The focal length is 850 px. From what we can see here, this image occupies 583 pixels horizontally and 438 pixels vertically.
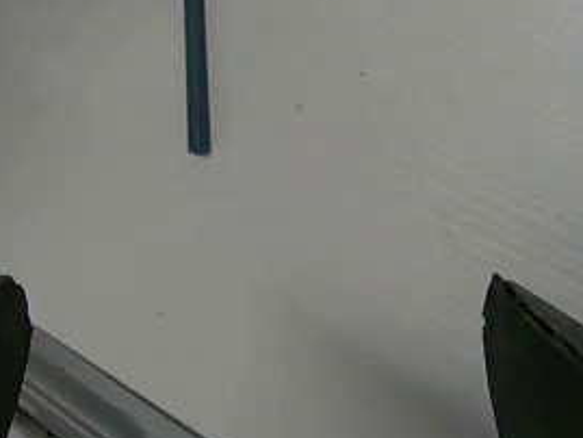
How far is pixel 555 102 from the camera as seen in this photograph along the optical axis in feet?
0.83

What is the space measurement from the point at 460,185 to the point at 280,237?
0.229 feet

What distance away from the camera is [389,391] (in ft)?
0.95

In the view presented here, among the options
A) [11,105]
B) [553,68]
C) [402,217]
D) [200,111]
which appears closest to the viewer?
[553,68]

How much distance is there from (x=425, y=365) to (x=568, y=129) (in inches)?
3.54

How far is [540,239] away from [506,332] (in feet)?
0.43

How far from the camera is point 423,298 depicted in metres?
0.28

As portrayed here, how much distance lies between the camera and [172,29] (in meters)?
0.32

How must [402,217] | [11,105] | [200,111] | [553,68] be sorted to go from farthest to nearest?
[11,105], [200,111], [402,217], [553,68]

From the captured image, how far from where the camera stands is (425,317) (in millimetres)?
282

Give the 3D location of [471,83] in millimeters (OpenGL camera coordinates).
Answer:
(56, 43, -266)

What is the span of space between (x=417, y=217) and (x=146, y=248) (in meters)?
0.12

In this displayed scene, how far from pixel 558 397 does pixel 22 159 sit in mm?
301

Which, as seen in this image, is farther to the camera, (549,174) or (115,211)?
(115,211)

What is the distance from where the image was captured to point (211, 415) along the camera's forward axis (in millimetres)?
330

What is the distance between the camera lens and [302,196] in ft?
0.98

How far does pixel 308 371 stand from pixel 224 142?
8.9cm

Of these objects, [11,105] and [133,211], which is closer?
[133,211]

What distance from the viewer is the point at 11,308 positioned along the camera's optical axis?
0.463 ft

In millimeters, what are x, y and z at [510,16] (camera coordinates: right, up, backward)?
(67, 62, -258)

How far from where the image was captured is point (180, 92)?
0.32 meters

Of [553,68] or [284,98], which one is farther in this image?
[284,98]

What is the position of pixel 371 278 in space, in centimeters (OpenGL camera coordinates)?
(2.7, -2.0, -29.0)
